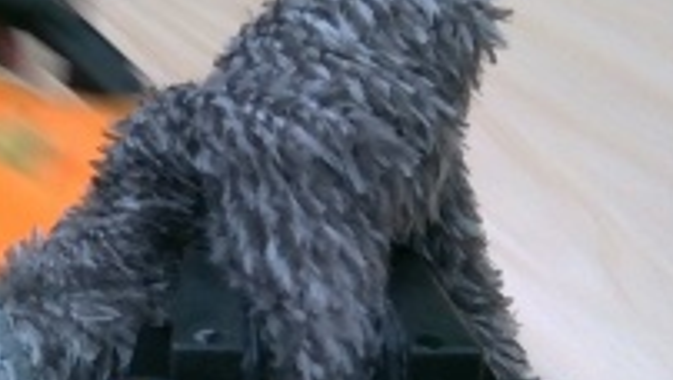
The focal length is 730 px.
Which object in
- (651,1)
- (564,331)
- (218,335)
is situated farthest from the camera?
(651,1)

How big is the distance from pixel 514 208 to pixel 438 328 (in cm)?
18.9

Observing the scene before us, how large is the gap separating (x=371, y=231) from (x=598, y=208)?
0.191 metres

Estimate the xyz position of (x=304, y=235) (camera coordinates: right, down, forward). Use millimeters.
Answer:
(-4, 5, 78)

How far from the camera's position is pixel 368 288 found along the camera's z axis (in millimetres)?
80

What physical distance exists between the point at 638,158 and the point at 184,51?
0.197 m

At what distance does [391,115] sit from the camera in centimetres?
8.3

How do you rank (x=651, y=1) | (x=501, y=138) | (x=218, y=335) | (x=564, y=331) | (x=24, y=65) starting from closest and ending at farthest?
(x=218, y=335) < (x=24, y=65) < (x=564, y=331) < (x=501, y=138) < (x=651, y=1)

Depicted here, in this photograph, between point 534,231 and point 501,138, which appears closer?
point 534,231

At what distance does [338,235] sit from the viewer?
0.261 ft

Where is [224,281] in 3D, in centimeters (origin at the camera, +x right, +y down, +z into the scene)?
(-1.3, 1.0, 8.1)

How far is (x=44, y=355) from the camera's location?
7.9cm

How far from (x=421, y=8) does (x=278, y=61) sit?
0.057 feet

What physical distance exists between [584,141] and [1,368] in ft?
0.787

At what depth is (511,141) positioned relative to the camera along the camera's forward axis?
11.10 inches

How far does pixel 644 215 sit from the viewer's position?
253mm

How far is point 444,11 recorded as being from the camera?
87mm

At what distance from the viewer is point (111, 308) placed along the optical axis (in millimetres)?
83

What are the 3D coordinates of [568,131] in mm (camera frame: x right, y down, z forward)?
(83, -21, 283)

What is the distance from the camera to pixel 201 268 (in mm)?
83

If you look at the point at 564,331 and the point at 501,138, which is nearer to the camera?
the point at 564,331

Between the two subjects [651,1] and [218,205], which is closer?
[218,205]

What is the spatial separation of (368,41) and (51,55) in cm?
13.1
